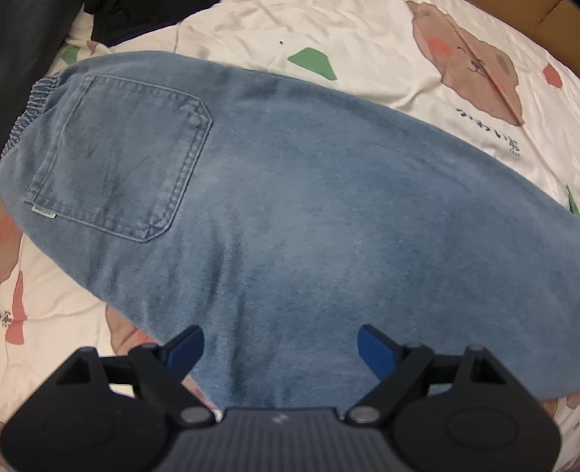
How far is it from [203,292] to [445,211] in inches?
8.46

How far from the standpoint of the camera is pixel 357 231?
0.720 feet

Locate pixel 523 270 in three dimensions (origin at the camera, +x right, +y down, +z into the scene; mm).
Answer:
(243, 30, 220)

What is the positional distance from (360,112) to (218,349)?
0.24 metres

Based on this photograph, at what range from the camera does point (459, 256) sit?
8.70 inches

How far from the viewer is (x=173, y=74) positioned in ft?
0.73

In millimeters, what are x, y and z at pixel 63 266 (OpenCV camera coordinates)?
(-190, 21, 182)

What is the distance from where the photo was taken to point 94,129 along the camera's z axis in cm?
19.9

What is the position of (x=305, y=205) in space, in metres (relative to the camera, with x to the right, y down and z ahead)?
(0.012, -0.024, 0.220)

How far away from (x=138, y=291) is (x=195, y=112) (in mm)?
158

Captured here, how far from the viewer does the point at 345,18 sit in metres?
0.27

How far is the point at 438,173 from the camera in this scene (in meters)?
0.24

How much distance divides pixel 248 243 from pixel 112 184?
0.421 ft

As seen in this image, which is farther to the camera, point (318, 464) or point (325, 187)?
point (325, 187)

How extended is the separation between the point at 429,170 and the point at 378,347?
0.19 meters

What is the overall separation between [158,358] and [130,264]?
14.2cm

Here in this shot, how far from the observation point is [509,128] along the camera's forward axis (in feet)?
0.84

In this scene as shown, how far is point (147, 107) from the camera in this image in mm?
215

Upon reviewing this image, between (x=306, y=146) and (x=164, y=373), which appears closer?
(x=164, y=373)

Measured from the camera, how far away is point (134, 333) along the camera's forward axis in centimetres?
21.8

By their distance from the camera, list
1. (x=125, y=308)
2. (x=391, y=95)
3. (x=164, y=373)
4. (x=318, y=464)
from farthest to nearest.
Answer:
(x=391, y=95)
(x=125, y=308)
(x=164, y=373)
(x=318, y=464)

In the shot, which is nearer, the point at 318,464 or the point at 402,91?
the point at 318,464

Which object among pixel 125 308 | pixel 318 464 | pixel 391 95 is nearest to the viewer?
pixel 318 464
